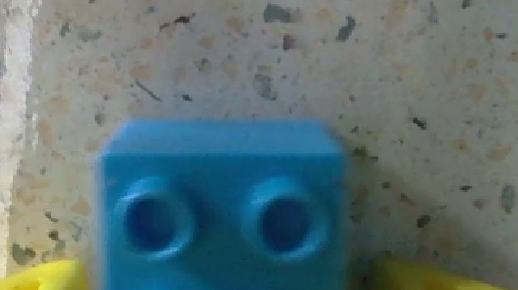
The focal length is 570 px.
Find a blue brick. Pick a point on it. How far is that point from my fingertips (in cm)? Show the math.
Where the fingertips would meet: at (226, 287), depth ≈ 9.3 cm
Blue brick: at (221, 222), depth ≈ 7.1 cm
Ahead = object depth - fingertip depth = 7.1 - 9.3 = -2.2 cm
Right of the fingertips ≈ -0.1 cm
Down from the fingertips ≈ -1.6 cm
Distance = √(ahead² + right² + down²) = √((-2.2)² + (-0.1)² + (-1.6)²) = 2.7 cm
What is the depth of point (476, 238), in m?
0.092
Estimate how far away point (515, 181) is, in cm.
9.0
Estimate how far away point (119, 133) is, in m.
0.082
